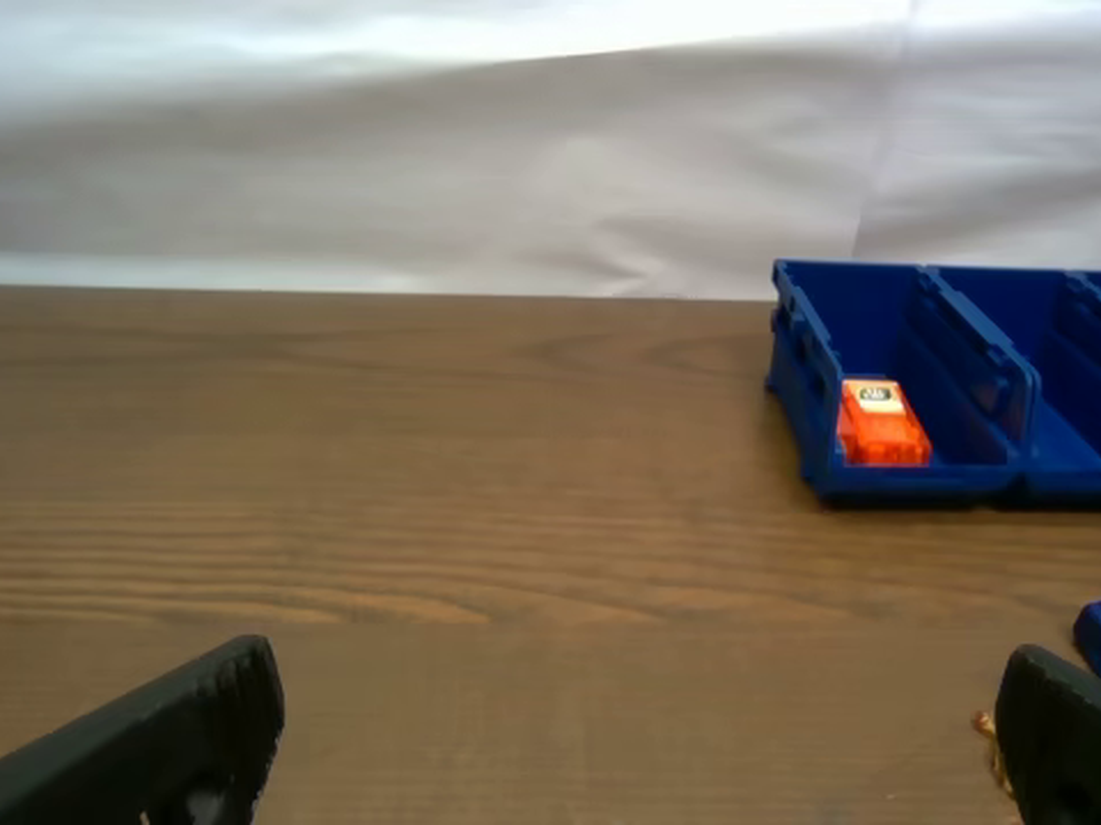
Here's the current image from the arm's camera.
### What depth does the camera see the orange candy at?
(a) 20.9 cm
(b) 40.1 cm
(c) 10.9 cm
b

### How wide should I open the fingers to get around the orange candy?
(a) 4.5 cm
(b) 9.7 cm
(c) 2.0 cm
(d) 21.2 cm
a

